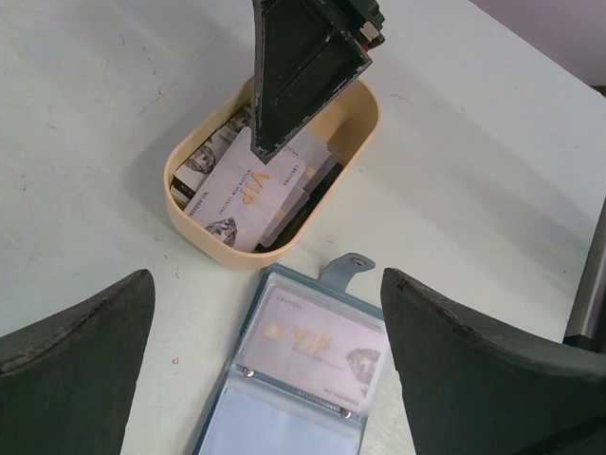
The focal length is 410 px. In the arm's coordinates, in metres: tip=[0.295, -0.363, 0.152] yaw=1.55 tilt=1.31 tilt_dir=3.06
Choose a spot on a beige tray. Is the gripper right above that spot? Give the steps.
Beige tray: pixel (343, 124)
Going straight down, the gripper lands at: (221, 337)
Offset right in the image ≈ 0.097 m
Offset up in the image ≈ 0.183 m
Image right, in the arm's axes = (cos(yaw), sin(yaw)) = (cos(1.55), sin(1.55)) = (0.021, 1.000)
Image up, in the arm's axes = (-sin(yaw), cos(yaw)) = (-1.000, 0.021)
Move = offset right · image right + offset up · image up = 0.097 · (0.021, 1.000) + 0.183 · (-1.000, 0.021) = (-0.181, 0.101) m
New position = tip + move = (0.295, -0.363) + (-0.181, 0.101) = (0.114, -0.262) m
Length of the move = √((-0.181)² + 0.101²) = 0.207 m
Lined up (within 0.02 m)? 0.207 ≥ 0.02, so no
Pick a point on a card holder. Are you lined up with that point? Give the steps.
Card holder: pixel (295, 392)
Going straight down, the gripper lands at: (221, 337)
Offset right in the image ≈ 0.049 m
Offset up in the image ≈ -0.034 m
Image right, in the arm's axes = (cos(yaw), sin(yaw)) = (cos(1.55), sin(1.55)) = (0.021, 1.000)
Image up, in the arm's axes = (-sin(yaw), cos(yaw)) = (-1.000, 0.021)
Move = offset right · image right + offset up · image up = 0.049 · (0.021, 1.000) + (-0.034) · (-1.000, 0.021) = (0.035, 0.048) m
New position = tip + move = (0.295, -0.363) + (0.035, 0.048) = (0.330, -0.315) m
Length of the move = √(0.035² + 0.048²) = 0.059 m
Lined up (within 0.02 m)? 0.059 ≥ 0.02, so no
